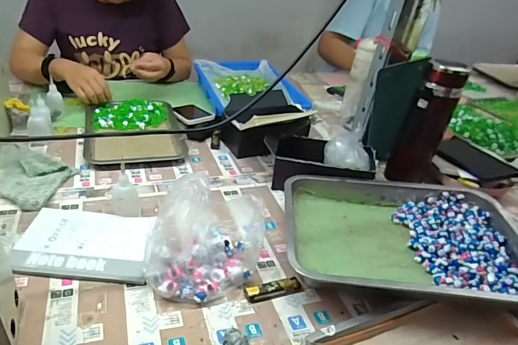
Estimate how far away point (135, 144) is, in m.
0.858
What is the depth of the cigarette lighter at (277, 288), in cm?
51.9
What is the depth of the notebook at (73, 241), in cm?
56.6
